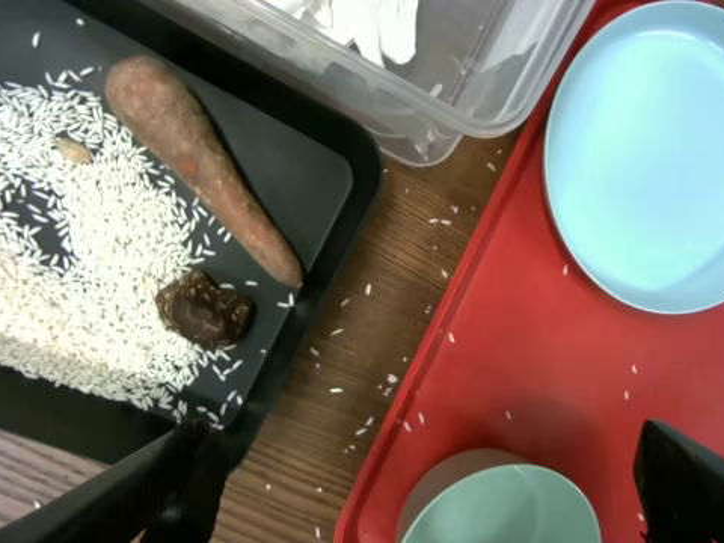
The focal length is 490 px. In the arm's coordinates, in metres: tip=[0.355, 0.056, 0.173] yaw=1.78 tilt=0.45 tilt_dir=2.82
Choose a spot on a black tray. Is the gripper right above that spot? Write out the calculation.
Black tray: at (332, 151)
Spot straight below the gripper: (350, 310)
Error right in the picture ~ -0.010 m
Error up in the picture ~ 0.086 m
Picture right, in the arm's axes = (cos(yaw), sin(yaw)) = (cos(1.78), sin(1.78)) = (-0.208, 0.978)
Picture up, in the arm's axes = (-sin(yaw), cos(yaw)) = (-0.978, -0.208)
Move = error right * picture right + error up * picture up = -0.010 * (-0.208, 0.978) + 0.086 * (-0.978, -0.208) = (-0.082, -0.028) m
Goal = tip + move = (0.355, 0.056) + (-0.082, -0.028) = (0.273, 0.028) m
Length of the move = sqrt((-0.082)**2 + (-0.028)**2) = 0.087 m
Lined up (within 0.02 m)? 0.087 >= 0.02, so no
